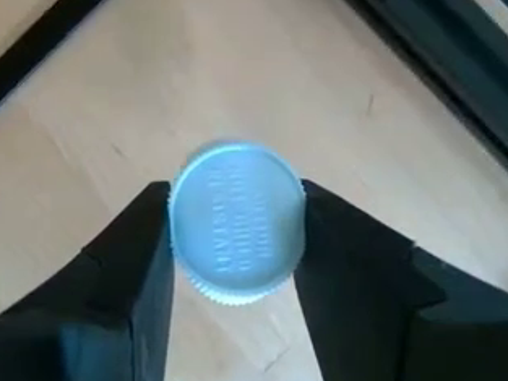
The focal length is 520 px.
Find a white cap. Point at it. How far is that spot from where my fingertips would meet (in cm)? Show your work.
Where the fingertips would meet: at (235, 206), depth ≈ 10.9 cm
White cap: at (239, 195), depth ≈ 9.2 cm
Ahead = object depth - fingertip depth = 9.2 - 10.9 = -1.7 cm
Right of the fingertips ≈ -0.1 cm
Down from the fingertips ≈ -0.5 cm
Total distance = √(ahead² + right² + down²) = √((-1.7)² + (-0.1)² + (-0.5)²) = 1.8 cm
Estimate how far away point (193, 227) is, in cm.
9.0
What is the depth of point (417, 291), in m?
0.06
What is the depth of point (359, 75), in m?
0.17
